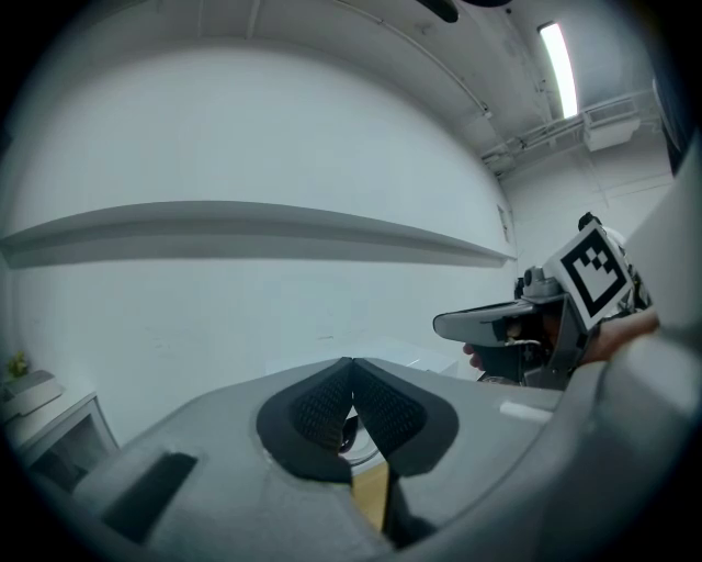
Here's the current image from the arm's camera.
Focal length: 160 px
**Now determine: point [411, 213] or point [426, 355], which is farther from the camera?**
point [411, 213]

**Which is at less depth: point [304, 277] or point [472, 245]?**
point [304, 277]

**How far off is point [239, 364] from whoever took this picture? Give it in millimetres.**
approximately 512 millimeters

